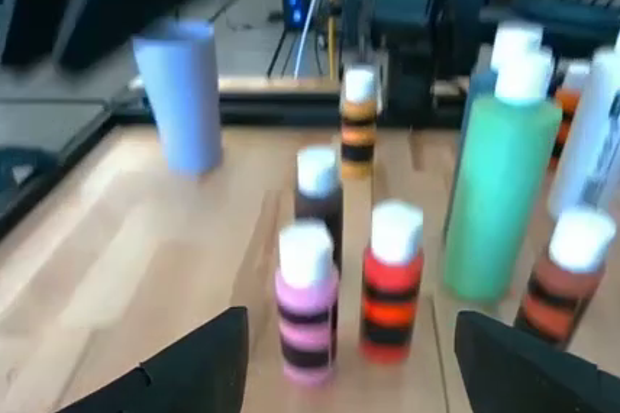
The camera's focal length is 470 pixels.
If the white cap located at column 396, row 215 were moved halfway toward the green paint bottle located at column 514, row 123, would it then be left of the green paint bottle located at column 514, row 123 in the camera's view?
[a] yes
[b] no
a
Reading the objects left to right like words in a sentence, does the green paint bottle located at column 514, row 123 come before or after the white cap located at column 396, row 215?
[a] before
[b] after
b
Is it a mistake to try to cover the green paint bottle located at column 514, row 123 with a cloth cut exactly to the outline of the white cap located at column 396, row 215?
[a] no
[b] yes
b
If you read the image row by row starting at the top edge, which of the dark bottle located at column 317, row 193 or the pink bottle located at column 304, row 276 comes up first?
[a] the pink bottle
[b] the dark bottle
b
